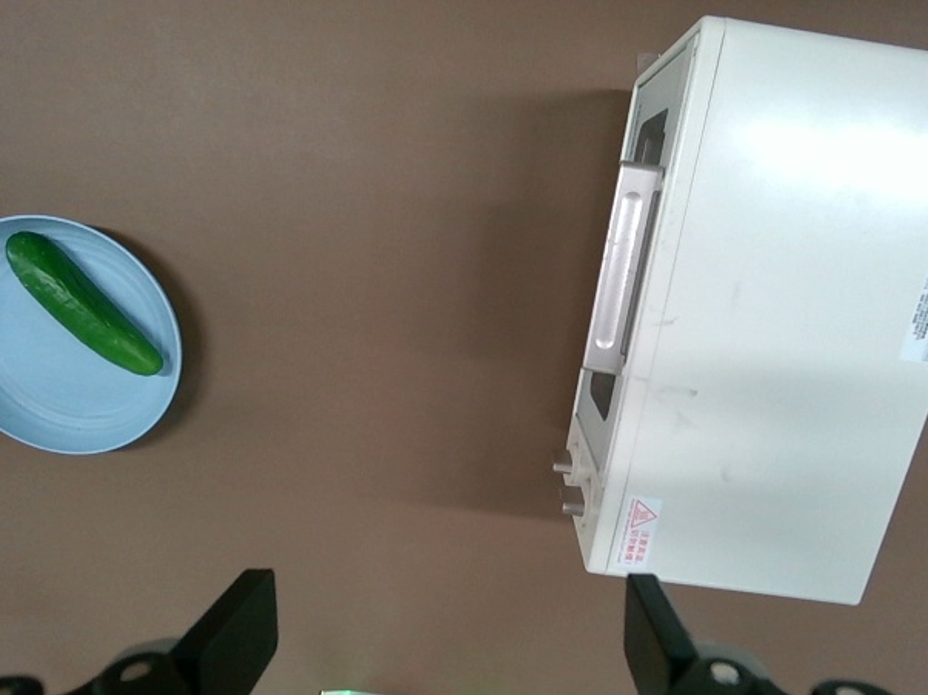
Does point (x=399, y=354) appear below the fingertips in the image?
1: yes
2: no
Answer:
2
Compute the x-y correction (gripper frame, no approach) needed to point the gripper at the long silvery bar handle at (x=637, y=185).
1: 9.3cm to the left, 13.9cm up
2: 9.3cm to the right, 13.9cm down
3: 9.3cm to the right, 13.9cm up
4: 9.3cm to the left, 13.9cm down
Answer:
3
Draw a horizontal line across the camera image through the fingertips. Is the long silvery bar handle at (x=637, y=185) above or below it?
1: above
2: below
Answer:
1
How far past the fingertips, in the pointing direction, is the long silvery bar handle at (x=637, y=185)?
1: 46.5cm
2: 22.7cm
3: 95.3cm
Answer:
2
